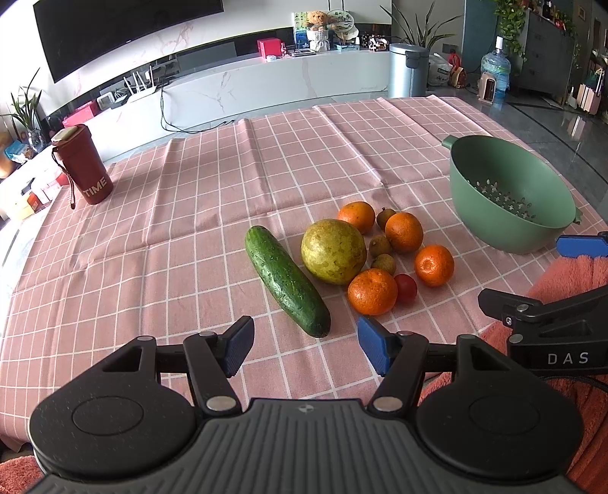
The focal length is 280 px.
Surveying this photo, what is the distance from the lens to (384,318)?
0.274m

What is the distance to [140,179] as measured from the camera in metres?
0.491

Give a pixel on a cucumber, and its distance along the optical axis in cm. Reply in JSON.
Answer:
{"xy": [285, 280], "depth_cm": 27.2}

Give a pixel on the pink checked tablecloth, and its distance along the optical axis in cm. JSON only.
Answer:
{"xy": [189, 212], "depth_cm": 40.2}

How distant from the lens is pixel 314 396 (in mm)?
232

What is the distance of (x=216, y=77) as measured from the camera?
1391 mm

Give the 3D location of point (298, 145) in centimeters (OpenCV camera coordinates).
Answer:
(-1.4, -20.2, 49.5)

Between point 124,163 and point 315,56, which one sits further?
point 315,56

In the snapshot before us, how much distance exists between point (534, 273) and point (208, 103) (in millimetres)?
1794

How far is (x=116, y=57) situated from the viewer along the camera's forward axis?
1201 millimetres

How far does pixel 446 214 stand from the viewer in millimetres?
359

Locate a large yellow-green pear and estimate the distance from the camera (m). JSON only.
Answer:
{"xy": [333, 250], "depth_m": 0.264}

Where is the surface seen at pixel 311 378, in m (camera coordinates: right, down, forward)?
(0.004, 0.113, 0.243)

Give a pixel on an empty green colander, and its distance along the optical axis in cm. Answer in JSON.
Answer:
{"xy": [512, 198], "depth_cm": 36.6}

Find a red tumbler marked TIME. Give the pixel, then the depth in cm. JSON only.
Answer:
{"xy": [86, 167], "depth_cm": 40.4}

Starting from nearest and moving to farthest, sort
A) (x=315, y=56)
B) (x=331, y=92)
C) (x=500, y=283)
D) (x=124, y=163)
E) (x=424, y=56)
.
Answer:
1. (x=500, y=283)
2. (x=124, y=163)
3. (x=424, y=56)
4. (x=315, y=56)
5. (x=331, y=92)

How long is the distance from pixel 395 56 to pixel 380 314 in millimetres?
1681

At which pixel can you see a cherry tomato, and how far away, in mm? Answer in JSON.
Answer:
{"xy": [406, 287], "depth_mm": 272}

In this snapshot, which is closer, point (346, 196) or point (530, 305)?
point (530, 305)

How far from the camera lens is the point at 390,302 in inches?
10.09

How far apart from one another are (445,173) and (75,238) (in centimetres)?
67.2

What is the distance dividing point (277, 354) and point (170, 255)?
0.203 m

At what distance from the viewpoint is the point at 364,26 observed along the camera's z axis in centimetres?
151.6
